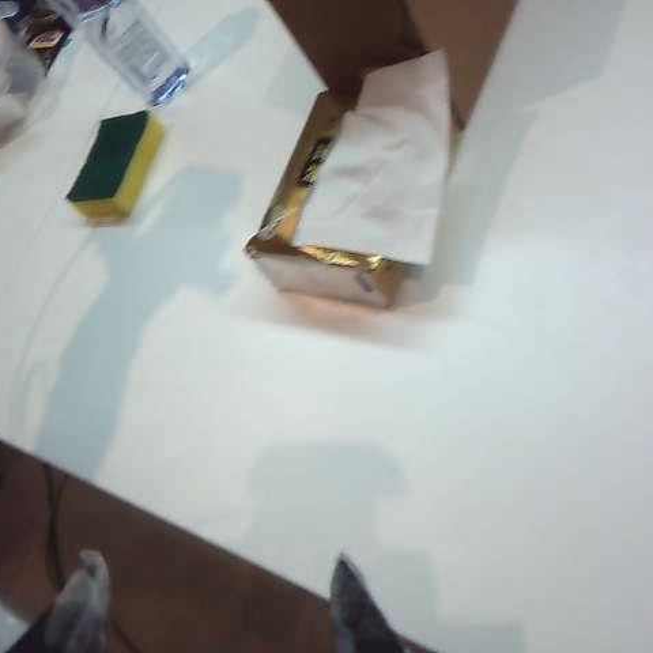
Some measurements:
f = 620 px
Input: If the end effector travels 100 millimetres straight along where it's pointed, does it stop short of the tissue pack?
Output: Yes
Input: what's the side-to-side gap from the fingers to the tissue pack
Use mm. Number only. Count right as positive.
Output: 57
